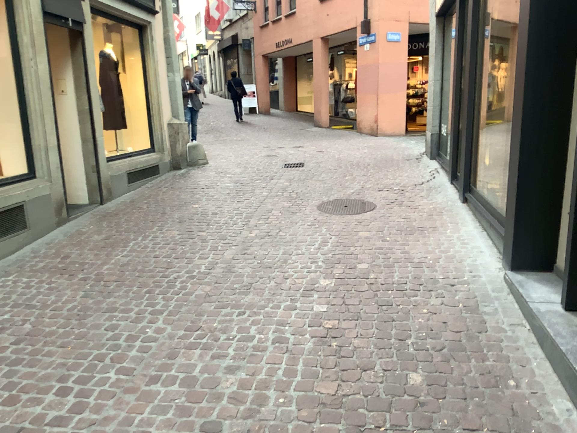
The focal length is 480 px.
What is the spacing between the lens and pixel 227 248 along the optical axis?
4.53 metres

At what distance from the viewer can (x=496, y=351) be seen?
2621mm

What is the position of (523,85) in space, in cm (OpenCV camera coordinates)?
(158, -86, 315)

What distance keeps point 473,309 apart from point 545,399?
0.88 meters

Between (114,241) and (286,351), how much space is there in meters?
2.78

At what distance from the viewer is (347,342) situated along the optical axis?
2.81 m

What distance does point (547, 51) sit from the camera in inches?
121

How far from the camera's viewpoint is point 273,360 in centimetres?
269

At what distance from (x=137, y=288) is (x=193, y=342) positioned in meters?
1.02

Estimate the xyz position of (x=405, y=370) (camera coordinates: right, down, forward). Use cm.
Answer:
(65, 81, 252)

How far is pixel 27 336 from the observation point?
10.0 ft

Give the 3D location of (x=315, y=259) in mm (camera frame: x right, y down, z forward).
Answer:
(276, 368, 4121)

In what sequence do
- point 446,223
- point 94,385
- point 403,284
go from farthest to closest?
point 446,223 > point 403,284 > point 94,385

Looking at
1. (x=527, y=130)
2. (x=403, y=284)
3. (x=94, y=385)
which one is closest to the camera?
(x=94, y=385)

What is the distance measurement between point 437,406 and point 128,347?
179 centimetres

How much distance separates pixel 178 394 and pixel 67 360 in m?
0.79

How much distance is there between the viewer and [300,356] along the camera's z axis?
8.90 feet

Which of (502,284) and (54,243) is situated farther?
(54,243)

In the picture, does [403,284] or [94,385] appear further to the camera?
[403,284]

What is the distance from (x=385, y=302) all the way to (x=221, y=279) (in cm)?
133

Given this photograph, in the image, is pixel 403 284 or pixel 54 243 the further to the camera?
pixel 54 243

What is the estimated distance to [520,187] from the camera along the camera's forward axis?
3262 millimetres

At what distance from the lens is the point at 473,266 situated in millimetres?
3707
